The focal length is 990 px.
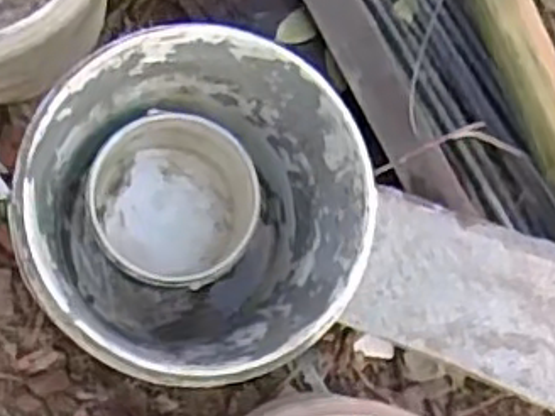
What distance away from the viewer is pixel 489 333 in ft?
3.513

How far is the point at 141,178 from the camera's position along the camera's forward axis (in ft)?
3.904

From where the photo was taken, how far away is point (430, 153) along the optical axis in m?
1.105

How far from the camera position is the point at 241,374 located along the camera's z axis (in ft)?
2.733

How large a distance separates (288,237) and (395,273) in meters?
0.127

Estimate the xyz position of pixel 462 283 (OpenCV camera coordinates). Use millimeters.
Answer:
(202, 82, 1082)

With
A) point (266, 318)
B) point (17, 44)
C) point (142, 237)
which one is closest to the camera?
point (17, 44)

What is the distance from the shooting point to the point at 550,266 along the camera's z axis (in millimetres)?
1054

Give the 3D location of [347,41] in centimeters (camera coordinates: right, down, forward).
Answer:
(7.9, -18.9, 112.9)

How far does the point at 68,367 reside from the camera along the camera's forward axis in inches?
45.38

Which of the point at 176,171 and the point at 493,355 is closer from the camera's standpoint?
the point at 493,355

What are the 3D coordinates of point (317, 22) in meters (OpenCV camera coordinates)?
(0.045, -0.213, 1.144)

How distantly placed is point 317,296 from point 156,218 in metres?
0.324

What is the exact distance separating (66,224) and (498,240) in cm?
49.2

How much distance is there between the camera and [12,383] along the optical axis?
114.9cm

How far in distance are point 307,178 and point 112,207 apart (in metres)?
0.277

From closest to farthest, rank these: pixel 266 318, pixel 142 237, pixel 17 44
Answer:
pixel 17 44 < pixel 266 318 < pixel 142 237

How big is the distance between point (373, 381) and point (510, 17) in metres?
0.449

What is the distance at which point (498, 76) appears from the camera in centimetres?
117.7

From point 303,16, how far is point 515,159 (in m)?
0.300

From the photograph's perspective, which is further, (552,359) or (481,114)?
(481,114)

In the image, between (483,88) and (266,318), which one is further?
(483,88)

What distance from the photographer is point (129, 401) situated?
3.751 feet
